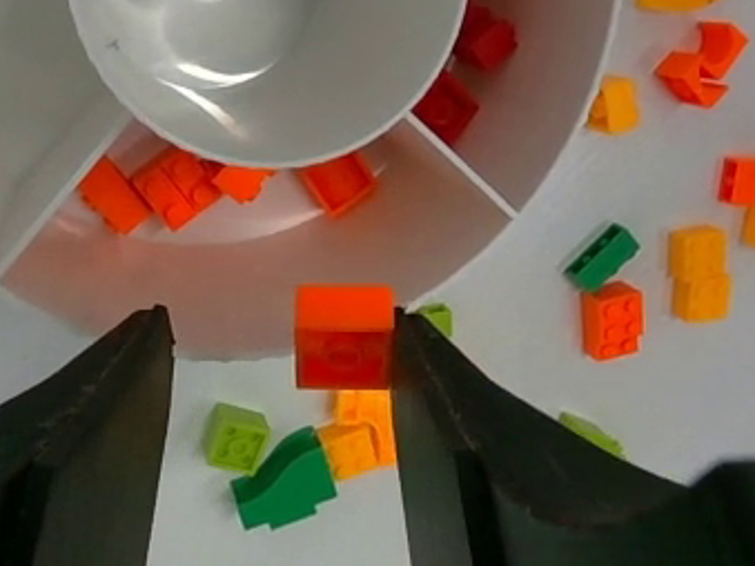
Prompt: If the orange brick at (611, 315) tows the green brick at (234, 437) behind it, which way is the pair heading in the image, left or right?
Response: right

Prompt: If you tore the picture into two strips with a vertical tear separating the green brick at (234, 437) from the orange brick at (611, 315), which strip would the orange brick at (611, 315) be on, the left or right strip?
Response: right

